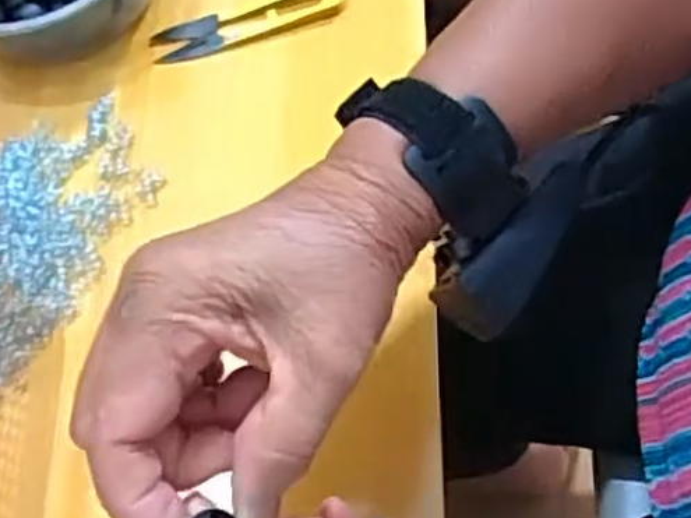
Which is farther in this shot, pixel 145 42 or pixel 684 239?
pixel 145 42

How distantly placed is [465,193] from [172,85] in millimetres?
245

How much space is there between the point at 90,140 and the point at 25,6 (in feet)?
0.237

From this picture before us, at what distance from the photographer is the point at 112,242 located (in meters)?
0.463

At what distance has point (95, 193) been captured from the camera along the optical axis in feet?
1.543

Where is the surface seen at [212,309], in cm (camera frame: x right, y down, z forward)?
(-3.7, 1.4, 27.0)

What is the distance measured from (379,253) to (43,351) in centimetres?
21.4

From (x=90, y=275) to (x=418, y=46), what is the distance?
8.34 inches

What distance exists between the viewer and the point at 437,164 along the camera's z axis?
0.304 metres

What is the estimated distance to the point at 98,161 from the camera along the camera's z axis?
478mm

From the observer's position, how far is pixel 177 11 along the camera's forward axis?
0.513 meters

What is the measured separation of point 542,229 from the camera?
0.335 meters

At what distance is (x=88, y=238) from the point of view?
1.517ft

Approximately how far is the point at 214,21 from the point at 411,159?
0.805 ft

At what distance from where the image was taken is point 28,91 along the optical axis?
0.510 meters

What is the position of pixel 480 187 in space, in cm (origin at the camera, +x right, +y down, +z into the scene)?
(4.7, -2.5, 31.3)

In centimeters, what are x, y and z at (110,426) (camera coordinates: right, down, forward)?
(-6.5, 4.6, 26.7)

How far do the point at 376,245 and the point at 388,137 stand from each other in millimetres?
38

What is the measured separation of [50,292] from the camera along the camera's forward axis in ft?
1.485
